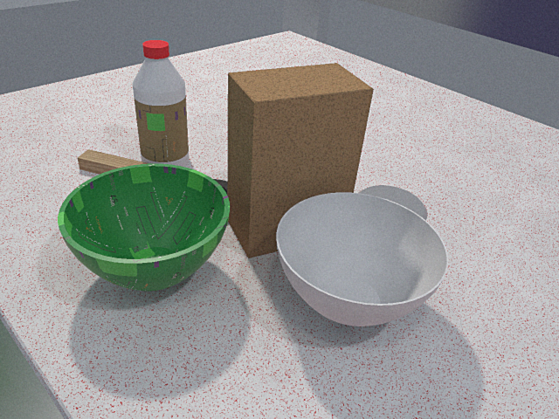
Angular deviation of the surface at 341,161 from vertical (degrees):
0
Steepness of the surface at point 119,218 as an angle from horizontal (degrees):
56
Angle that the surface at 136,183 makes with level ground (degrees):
73
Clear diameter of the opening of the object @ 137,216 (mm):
142
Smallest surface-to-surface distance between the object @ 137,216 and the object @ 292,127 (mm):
20
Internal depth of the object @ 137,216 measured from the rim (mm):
75
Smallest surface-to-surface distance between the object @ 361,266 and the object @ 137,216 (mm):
46
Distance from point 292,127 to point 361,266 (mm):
162
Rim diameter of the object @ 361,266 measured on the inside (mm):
148
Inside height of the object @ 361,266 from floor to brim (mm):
74
